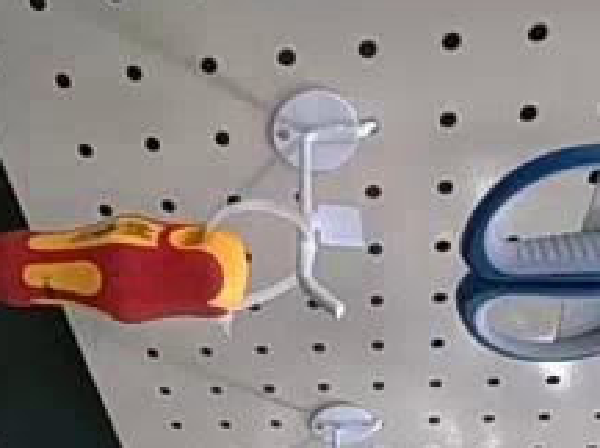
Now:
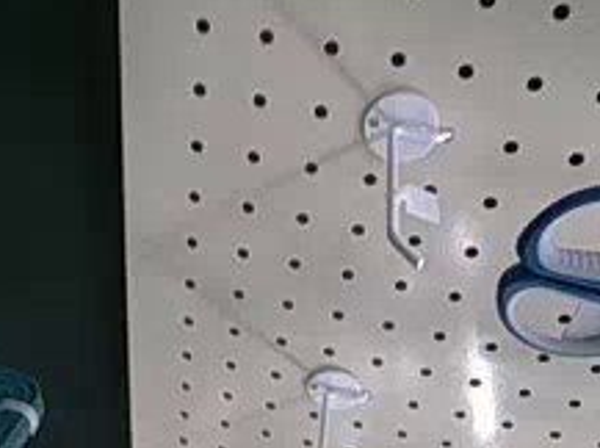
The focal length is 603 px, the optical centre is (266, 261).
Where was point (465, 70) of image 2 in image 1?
[367, 48]
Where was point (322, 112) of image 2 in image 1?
[223, 137]
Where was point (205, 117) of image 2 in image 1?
[103, 177]
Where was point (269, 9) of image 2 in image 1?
[126, 43]
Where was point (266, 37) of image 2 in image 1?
[134, 74]
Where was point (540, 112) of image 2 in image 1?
[468, 70]
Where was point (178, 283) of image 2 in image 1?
[140, 355]
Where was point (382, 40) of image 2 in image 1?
[263, 40]
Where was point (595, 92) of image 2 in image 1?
[526, 31]
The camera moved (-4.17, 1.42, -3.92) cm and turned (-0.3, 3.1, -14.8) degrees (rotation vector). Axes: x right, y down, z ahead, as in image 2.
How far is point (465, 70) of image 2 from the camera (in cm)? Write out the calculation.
In image 1: (367, 48)
Lens distortion: small
Corrected for the turn = (367, 48) rotated by (0.3, -3.1, 14.8) degrees = (385, 75)
Shift in x = 385 - 465 = -80 px
Pixels from centre = 385 - 266 = 119 px
Depth = (focal length × move right - pixels from centre × move ahead) / shift = (603 × (-4.17) - 119 × (-3.92)) / (-80) = (-2514.51 - (-466.48)) / (-80) = -2048.03 / (-80) = 25.6 cm
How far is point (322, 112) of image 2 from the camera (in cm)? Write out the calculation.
In image 1: (223, 137)
Lens distortion: small
Corrected for the turn = (223, 137) rotated by (0.3, -3.1, 14.8) degrees = (224, 122)
Shift in x = 224 - 322 = -98 px
Pixels from centre = 224 - 266 = -42 px
Depth = (focal length × move right - pixels from centre × move ahead) / shift = (603 × (-4.17) - (-42) × (-3.92)) / (-98) = (-2514.51 - 164.64) / (-98) = -2679.15 / (-98) = 27.3 cm
